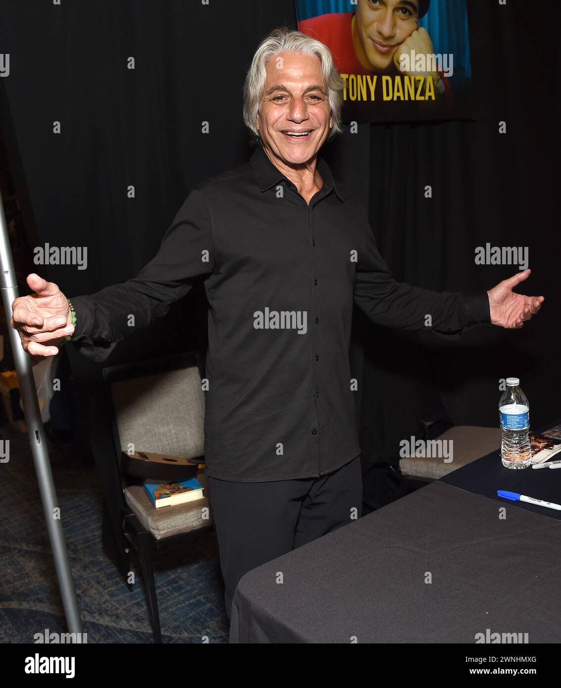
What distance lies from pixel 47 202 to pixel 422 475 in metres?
1.65

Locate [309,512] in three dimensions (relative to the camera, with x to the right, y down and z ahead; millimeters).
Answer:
(79, 457, 1856)

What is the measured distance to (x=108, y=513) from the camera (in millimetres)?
2645

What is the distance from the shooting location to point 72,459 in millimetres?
4098

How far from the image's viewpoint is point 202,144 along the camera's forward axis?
2.43m

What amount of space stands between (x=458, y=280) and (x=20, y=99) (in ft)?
6.22

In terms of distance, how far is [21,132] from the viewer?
203 centimetres

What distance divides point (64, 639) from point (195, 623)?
0.46 meters

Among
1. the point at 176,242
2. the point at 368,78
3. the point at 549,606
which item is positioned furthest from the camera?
the point at 368,78

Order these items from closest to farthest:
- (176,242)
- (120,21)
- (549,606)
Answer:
(549,606) → (176,242) → (120,21)

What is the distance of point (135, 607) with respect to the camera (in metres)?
2.60

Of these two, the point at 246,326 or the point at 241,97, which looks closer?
the point at 246,326

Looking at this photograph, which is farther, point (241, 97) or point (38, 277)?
point (241, 97)

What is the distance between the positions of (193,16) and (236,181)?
888 mm

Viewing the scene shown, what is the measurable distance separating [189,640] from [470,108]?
2.34 metres

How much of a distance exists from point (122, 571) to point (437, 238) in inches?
75.6

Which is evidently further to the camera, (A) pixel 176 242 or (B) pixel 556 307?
(B) pixel 556 307

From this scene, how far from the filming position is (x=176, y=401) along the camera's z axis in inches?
102

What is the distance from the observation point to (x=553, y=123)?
295 cm

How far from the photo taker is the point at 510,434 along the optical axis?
1.69 m

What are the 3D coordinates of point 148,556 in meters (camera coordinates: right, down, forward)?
(-0.45, 0.73, 2.34)

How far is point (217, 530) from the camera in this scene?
5.88 feet

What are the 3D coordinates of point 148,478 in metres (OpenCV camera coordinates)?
(-0.48, 0.49, 2.50)
